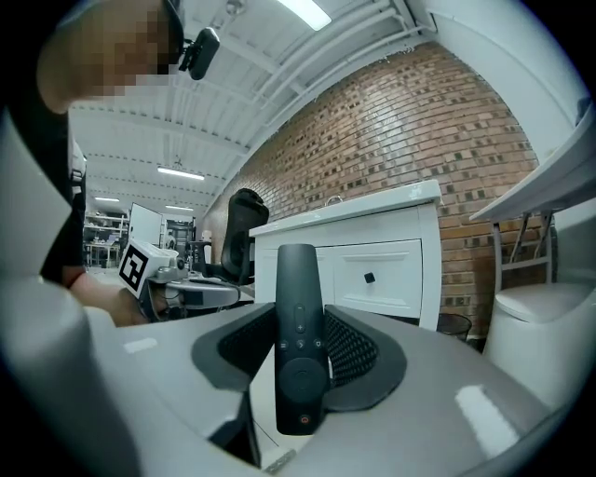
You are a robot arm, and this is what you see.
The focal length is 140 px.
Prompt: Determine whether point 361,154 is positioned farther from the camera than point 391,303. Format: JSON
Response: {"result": true}

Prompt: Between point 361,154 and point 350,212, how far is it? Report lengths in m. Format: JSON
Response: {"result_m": 0.766}

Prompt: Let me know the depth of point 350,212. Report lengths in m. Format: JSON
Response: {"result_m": 0.438}

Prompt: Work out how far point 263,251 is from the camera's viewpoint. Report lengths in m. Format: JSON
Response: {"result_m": 0.893}

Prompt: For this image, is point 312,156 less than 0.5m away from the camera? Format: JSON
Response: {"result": false}

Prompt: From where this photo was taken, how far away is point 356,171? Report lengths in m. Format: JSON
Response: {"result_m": 0.941}

